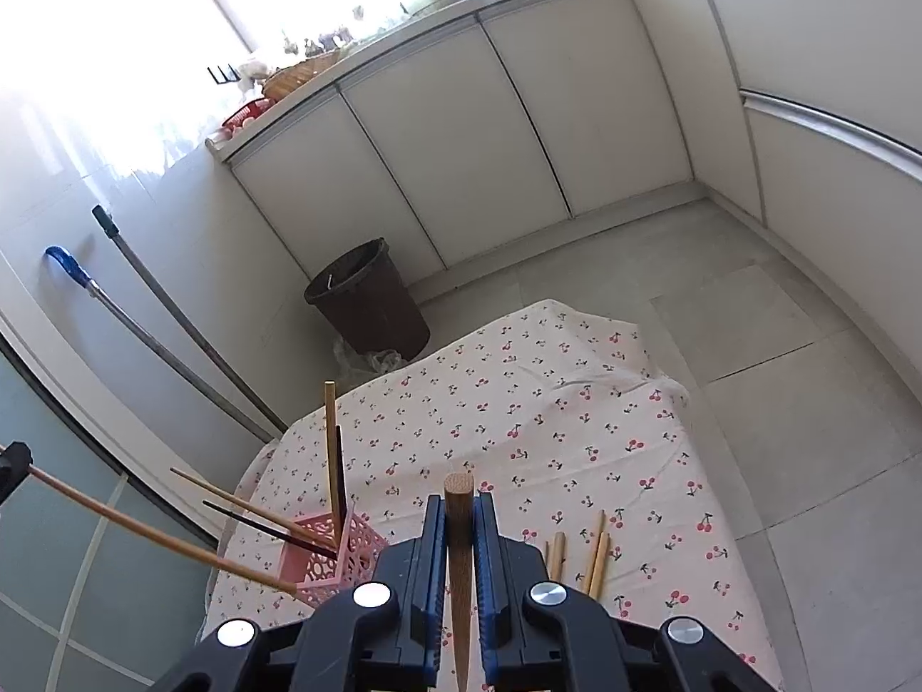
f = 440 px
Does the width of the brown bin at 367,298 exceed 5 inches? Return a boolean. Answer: True
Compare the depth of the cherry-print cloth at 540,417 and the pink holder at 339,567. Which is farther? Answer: The cherry-print cloth is more distant.
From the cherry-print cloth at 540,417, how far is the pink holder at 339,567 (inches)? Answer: Around 10 inches.
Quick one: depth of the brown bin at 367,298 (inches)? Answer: I'd estimate 41 inches.
